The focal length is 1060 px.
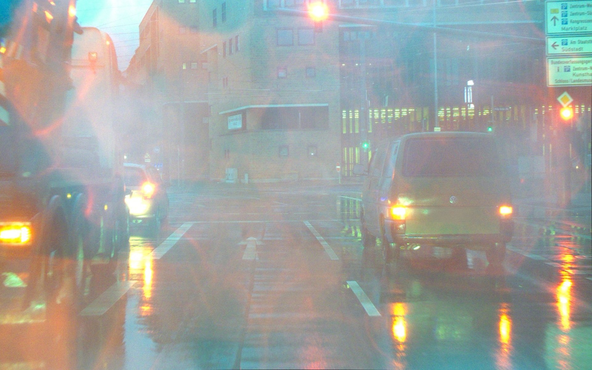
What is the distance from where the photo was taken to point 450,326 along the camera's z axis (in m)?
14.4

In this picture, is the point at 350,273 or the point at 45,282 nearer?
the point at 45,282

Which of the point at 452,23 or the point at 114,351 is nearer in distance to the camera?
the point at 114,351

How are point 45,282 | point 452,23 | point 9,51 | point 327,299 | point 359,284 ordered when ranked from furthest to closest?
point 452,23
point 327,299
point 359,284
point 9,51
point 45,282

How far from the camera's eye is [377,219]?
14502 millimetres

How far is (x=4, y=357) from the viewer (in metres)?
8.22

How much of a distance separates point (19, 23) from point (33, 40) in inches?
8.5

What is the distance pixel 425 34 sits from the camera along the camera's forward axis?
3602 cm

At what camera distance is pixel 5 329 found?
26.7ft

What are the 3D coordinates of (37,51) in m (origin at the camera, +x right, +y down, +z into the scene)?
(-2.21, -1.11, 9.10)

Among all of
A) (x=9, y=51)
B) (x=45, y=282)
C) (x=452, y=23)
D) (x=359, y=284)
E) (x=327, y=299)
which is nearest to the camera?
(x=45, y=282)

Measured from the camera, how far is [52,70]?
29.9 ft

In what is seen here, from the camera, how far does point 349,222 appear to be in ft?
47.9

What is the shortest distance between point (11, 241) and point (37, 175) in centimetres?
83

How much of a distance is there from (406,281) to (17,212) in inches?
279

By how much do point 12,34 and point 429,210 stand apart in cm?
712

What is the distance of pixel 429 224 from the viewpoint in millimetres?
14472

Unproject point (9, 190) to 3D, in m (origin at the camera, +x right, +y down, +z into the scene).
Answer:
(-2.45, 0.08, 9.09)

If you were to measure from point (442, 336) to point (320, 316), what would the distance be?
169cm

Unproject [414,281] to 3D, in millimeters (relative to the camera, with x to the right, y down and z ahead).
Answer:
(1659, 1371, 14498)

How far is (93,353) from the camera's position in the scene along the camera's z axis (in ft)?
28.1

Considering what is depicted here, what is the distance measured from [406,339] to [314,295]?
1.41m
